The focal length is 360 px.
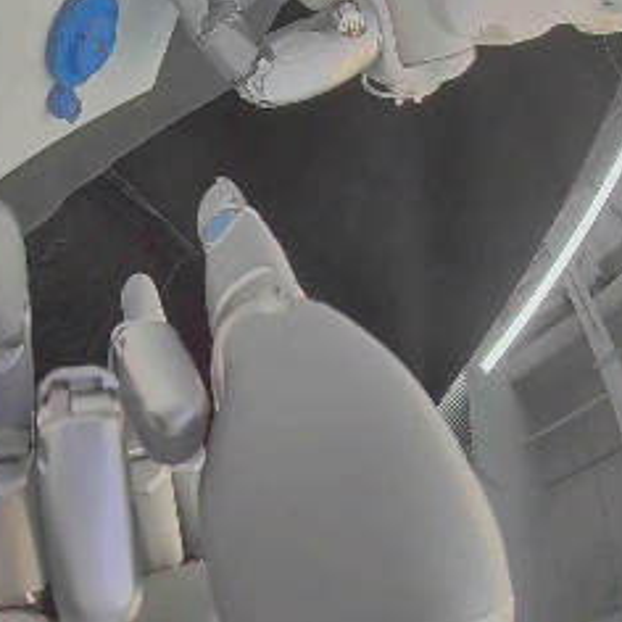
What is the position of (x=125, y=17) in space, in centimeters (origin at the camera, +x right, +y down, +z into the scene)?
(-13.5, -19.0, 22.0)

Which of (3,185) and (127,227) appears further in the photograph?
(127,227)

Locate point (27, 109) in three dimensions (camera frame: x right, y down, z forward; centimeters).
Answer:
(-18.1, -11.4, 17.3)

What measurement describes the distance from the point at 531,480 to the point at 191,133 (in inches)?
100.76

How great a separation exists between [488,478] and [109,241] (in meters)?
1.952

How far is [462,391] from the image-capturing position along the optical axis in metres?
1.984

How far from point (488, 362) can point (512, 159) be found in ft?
4.997

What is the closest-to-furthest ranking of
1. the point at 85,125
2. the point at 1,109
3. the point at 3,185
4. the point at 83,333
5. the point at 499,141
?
the point at 1,109, the point at 3,185, the point at 85,125, the point at 83,333, the point at 499,141

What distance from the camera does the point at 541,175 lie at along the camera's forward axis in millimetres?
892

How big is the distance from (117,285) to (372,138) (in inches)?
27.50

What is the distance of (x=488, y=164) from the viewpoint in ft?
2.913

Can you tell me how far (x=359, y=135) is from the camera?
0.871m

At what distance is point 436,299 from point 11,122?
1.105 metres

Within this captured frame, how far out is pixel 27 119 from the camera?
179 millimetres

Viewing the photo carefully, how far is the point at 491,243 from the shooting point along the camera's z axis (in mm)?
1000

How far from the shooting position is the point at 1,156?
170 millimetres

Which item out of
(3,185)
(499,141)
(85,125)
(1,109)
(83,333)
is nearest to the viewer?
(1,109)

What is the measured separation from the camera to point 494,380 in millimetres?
2326

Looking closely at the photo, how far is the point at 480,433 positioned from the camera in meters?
1.882

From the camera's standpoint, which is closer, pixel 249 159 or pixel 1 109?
pixel 1 109

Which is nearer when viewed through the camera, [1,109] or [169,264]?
[1,109]

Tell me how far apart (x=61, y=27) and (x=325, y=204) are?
815mm

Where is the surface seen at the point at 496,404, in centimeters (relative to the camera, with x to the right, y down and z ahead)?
(124.9, 46.8, 219.6)
